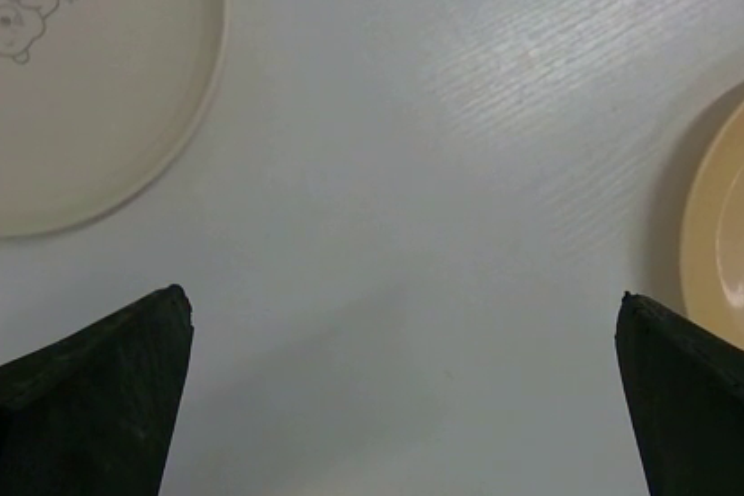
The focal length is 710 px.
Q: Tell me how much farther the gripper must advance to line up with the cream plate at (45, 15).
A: about 18.8 centimetres
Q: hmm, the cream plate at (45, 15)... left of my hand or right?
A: left
